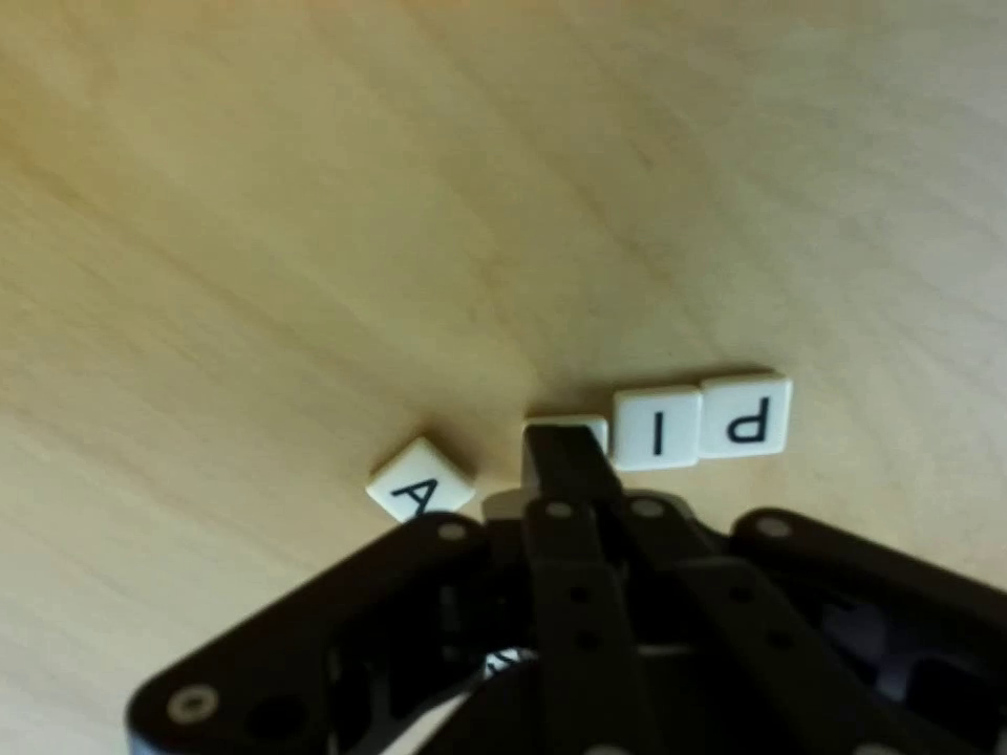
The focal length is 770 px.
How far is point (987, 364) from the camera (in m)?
0.164
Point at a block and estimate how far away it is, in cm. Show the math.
Position in the image: (416, 486)
Endpoints: (393, 516), (449, 460)
Size in the image = sqrt((449 - 393)**2 + (516 - 460)**2) = 79 px
Actual size ~ 1.9 cm
Depth = focal length * actual size / size in the image = 770 * 1.9 / 79 = 18.5 cm
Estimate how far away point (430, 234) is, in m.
0.154
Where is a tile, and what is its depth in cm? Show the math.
Position in the image: (748, 402)
Endpoints: (703, 415), (789, 415)
Size in the image = 789 - 703 = 86 px
Actual size ~ 1.9 cm
Depth = focal length * actual size / size in the image = 770 * 1.9 / 86 = 17.0 cm
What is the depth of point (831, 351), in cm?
16.4
